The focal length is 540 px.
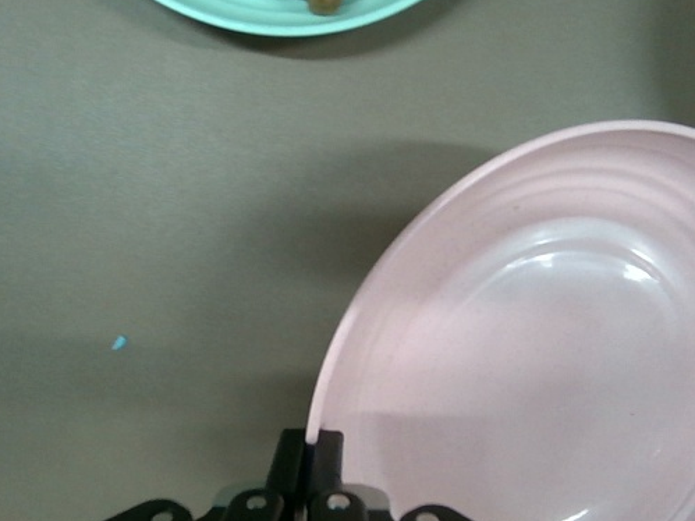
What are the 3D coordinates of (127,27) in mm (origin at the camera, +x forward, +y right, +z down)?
(223, -91, -96)

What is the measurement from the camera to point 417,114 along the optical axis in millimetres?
233

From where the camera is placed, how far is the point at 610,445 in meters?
0.18

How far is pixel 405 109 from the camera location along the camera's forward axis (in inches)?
9.16

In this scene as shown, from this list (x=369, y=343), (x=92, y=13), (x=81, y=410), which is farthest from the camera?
(x=81, y=410)

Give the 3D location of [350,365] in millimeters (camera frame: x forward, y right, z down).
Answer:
(159, 1, 31)

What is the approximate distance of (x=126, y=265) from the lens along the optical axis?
0.771ft

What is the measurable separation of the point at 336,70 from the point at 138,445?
0.19 meters

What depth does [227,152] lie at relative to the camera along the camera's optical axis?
23.1cm

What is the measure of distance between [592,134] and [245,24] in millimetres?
136

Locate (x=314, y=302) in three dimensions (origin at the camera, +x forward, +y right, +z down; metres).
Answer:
(0.241, -0.015, 0.019)

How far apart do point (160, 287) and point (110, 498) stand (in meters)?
0.10

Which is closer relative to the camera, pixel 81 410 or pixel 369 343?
pixel 369 343

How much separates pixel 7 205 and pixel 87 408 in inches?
3.78

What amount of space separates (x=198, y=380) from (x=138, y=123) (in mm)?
115

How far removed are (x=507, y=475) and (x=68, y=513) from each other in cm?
20.3

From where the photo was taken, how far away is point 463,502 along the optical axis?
0.590 ft

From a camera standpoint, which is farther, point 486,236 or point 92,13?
point 92,13

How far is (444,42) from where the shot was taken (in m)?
0.23

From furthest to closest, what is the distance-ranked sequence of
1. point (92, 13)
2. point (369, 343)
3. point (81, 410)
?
point (81, 410), point (92, 13), point (369, 343)

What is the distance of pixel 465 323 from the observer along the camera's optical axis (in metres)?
0.17

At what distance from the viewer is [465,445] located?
17.7 centimetres

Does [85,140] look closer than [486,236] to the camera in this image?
No
